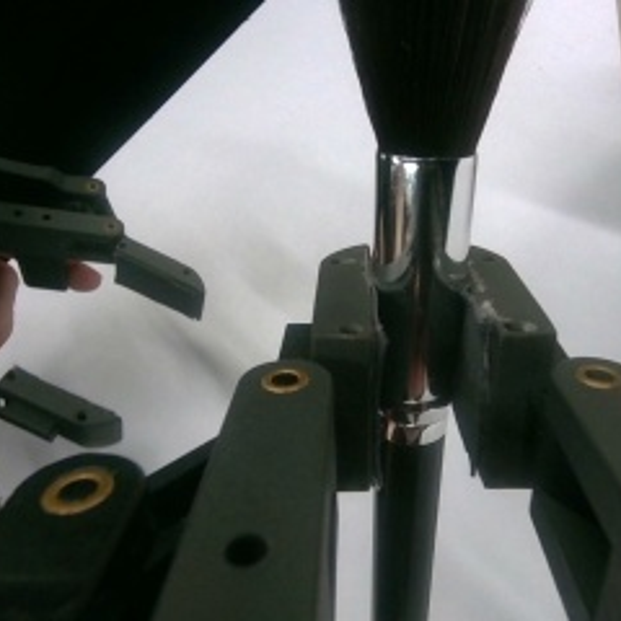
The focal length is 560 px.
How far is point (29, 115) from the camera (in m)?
0.832
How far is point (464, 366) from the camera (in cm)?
9.1
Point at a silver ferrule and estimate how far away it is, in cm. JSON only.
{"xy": [425, 185], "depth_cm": 8.7}
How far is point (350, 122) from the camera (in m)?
0.352
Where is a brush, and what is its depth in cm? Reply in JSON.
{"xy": [433, 45], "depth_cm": 7.3}
